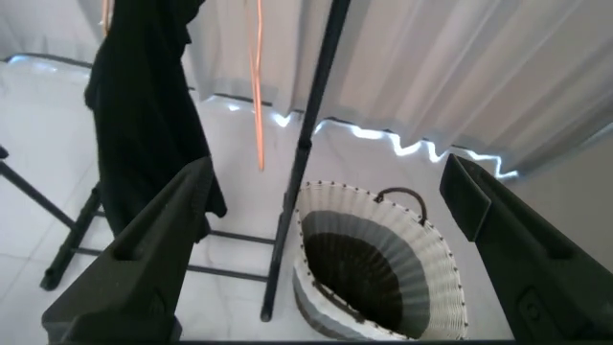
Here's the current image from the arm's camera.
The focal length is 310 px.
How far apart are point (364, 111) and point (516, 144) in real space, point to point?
I'd say 77.9 cm.
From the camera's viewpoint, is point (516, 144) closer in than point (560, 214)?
No
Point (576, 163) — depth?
Depth: 109.1 cm.
